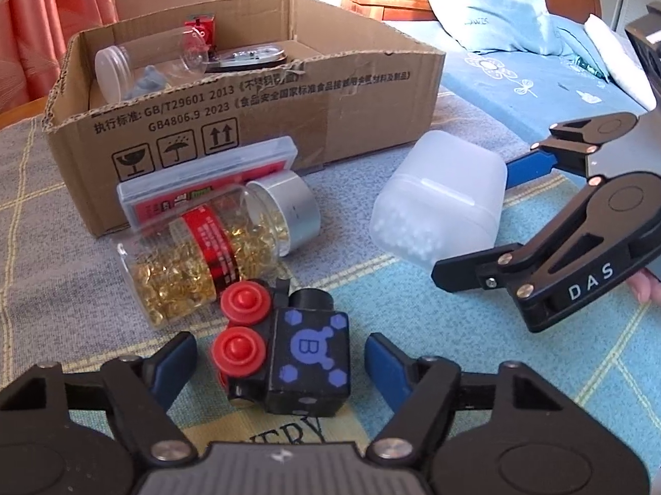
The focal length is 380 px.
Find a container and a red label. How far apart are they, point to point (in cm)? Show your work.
Container: pixel (439, 208), depth: about 16.6 cm
Red label: pixel (149, 208), depth: about 16.6 cm
Difference in the image plane: about 13.5 cm
Depth difference = 16.6 - 16.6 = 0.0 cm
Distance = sqrt(difference in the image plane^2 + depth difference^2) = sqrt(13.5^2 + 0.0^2) = 13.5 cm
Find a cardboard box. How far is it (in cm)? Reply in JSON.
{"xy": [357, 87], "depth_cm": 20.6}
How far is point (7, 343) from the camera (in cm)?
15.4
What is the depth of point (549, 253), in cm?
12.7
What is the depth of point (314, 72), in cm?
18.7
